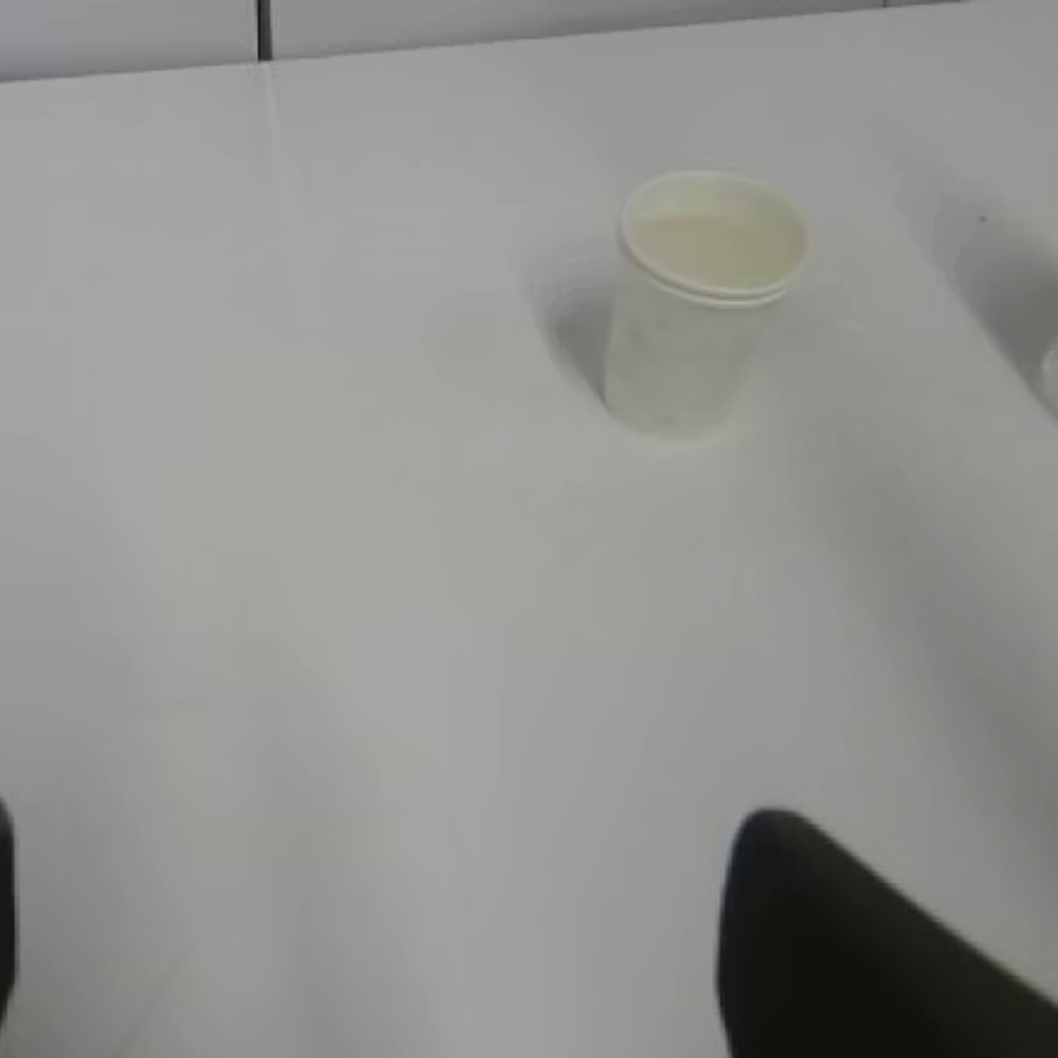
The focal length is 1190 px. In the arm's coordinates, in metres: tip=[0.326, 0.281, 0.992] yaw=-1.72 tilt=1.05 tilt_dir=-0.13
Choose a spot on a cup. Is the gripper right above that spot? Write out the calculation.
Cup: at (711, 242)
Where the gripper would land: below the image
Error right in the image ≈ 0.122 m
Error up in the image ≈ 0.324 m
Image right, in the arm's axes = (cos(yaw), sin(yaw)) = (cos(-1.72), sin(-1.72)) = (-0.149, -0.989)
Image up, in the arm's axes = (-sin(yaw), cos(yaw)) = (0.989, -0.149)
Move = error right × image right + error up × image up = 0.122 × (-0.149, -0.989) + 0.324 × (0.989, -0.149) = (0.302, -0.169) m
Target = tip + move = (0.326, 0.281) + (0.302, -0.169) = (0.628, 0.112) m
Length of the move = √(0.302² + (-0.169)²) = 0.346 m
Lined up (within 0.02 m)? 0.346 ≥ 0.02, so no
